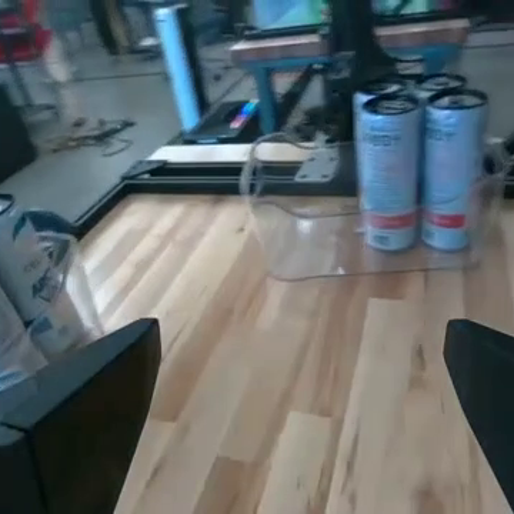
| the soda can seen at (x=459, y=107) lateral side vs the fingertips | right |
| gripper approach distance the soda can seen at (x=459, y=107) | 34 centimetres |
